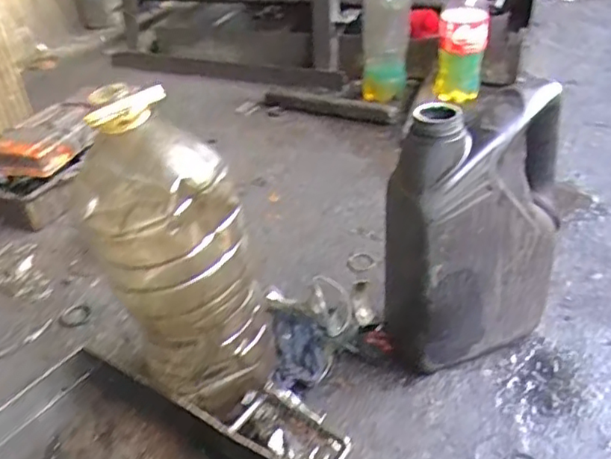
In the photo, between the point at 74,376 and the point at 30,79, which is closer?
the point at 74,376

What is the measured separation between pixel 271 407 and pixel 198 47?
49.82 inches

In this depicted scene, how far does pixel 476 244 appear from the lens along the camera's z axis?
0.662 meters

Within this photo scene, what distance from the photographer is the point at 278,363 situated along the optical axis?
0.766 meters

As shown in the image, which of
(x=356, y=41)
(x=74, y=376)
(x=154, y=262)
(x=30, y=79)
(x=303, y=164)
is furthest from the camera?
(x=30, y=79)

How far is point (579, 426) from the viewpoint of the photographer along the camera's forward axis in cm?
69.7

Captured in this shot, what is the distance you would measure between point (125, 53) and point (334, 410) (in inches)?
57.83

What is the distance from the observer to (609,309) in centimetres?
84.4

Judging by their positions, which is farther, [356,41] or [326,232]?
[356,41]

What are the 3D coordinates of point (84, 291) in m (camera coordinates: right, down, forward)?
(-0.357, 0.100, 0.959)

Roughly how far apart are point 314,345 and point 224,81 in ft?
3.451

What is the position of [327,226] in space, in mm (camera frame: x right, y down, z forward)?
(40, -5, 1072)

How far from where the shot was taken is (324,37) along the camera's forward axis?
1646 mm

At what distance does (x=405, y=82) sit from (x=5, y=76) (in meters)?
0.928

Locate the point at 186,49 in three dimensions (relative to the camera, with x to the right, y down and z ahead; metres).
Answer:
(-0.350, -0.528, 1.745)

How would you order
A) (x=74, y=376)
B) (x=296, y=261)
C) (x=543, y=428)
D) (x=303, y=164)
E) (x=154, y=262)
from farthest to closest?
1. (x=303, y=164)
2. (x=296, y=261)
3. (x=74, y=376)
4. (x=543, y=428)
5. (x=154, y=262)

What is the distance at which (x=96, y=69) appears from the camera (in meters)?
1.887

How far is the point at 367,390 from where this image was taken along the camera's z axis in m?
0.761

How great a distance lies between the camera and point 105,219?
1.853 feet

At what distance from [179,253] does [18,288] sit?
55.6 cm

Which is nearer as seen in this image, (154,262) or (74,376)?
(154,262)

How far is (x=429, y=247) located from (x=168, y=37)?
136.2cm

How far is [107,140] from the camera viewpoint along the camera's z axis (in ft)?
1.860
